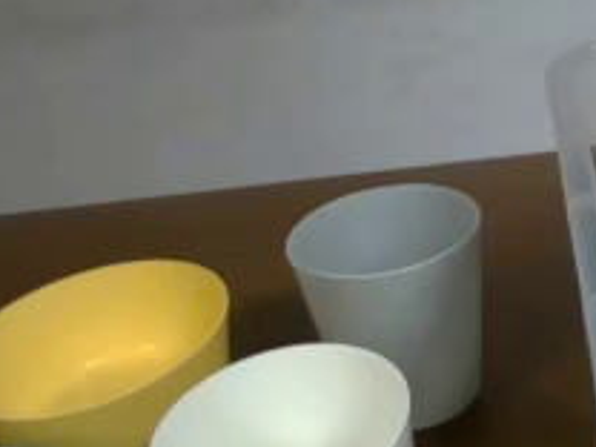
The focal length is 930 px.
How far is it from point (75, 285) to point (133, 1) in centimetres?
22.2

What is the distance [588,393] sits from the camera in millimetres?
373

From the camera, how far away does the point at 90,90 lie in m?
0.65

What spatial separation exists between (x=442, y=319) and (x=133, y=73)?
0.36 metres

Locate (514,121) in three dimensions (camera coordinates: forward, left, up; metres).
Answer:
(0.602, -0.143, 0.067)

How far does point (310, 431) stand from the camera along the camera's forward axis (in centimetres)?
31.2

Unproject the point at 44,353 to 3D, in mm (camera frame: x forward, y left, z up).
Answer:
(465, 116, -62)

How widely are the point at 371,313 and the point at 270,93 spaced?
0.31 metres

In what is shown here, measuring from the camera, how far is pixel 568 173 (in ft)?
0.84

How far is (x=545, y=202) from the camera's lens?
0.54 metres

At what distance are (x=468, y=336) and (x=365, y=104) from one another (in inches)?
11.10

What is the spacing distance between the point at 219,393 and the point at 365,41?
1.158 feet

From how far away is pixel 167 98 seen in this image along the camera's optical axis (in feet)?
2.11

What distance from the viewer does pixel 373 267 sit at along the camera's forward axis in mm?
399

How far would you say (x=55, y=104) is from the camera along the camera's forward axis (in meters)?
0.66

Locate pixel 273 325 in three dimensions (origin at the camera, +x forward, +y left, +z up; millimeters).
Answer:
(484, 10, -52)

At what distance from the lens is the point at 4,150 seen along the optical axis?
2.240ft

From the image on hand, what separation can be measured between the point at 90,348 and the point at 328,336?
0.501 ft
